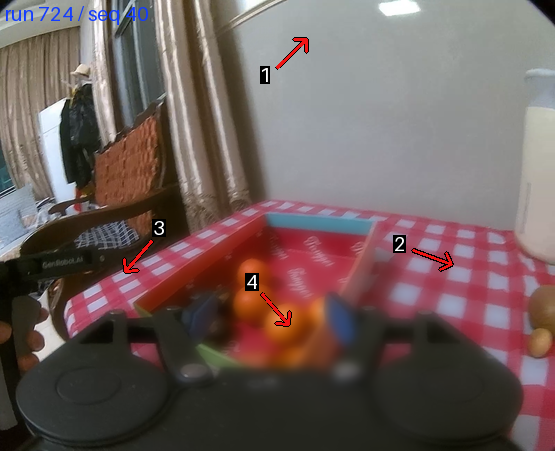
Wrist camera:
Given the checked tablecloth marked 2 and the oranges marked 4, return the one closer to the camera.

the oranges

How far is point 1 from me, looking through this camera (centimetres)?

45.1 centimetres

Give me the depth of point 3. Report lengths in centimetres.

40.6 centimetres

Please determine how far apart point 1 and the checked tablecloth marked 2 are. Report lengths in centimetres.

52.9 centimetres

